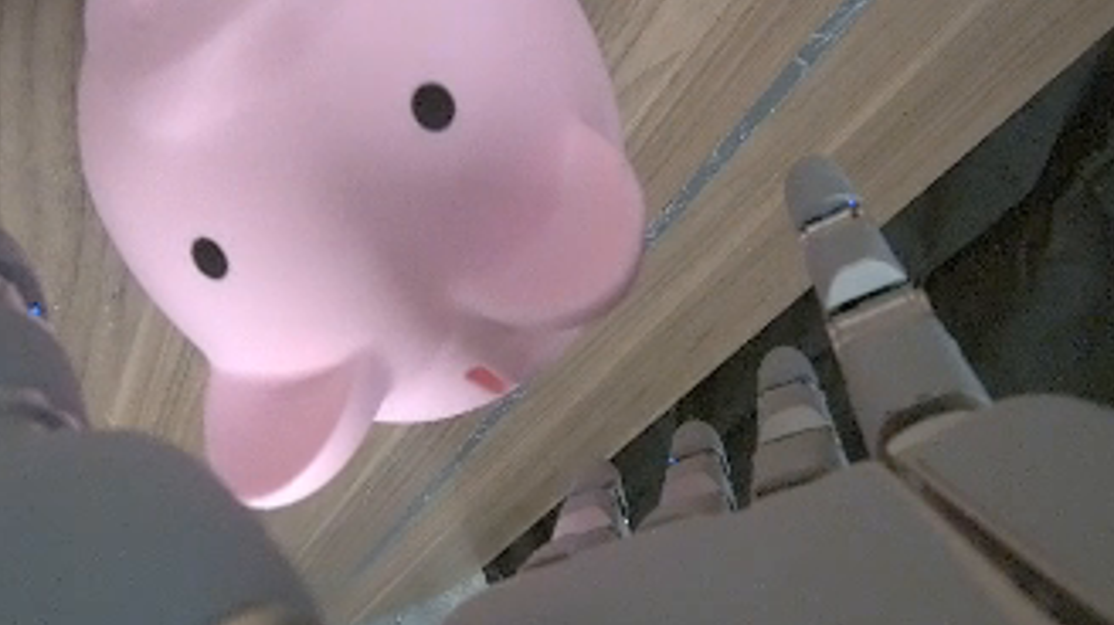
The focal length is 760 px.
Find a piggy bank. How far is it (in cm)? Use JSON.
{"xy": [354, 123], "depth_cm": 13.2}
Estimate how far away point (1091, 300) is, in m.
0.484
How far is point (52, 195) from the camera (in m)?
0.220
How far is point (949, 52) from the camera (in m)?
0.398
